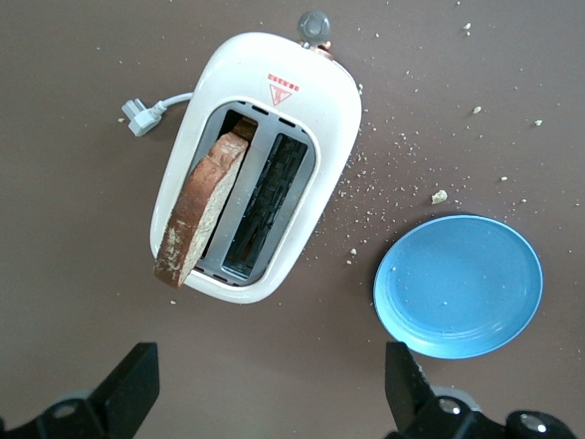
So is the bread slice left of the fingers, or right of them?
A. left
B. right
A. left

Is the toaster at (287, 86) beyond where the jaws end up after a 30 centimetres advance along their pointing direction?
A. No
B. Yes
A. No

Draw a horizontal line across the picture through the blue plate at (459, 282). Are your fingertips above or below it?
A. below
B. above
A. below

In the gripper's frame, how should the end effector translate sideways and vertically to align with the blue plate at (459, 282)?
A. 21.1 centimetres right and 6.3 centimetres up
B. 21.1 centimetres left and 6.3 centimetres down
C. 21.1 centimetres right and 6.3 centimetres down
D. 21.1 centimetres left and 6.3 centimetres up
C. 21.1 centimetres right and 6.3 centimetres down

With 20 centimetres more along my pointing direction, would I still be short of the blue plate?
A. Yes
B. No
A. Yes

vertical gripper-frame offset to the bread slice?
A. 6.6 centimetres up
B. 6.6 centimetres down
A. 6.6 centimetres up

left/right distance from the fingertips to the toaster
0.2 centimetres right

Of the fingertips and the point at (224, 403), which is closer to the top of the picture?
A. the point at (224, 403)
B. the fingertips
B. the fingertips

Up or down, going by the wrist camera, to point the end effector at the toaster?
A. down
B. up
B. up

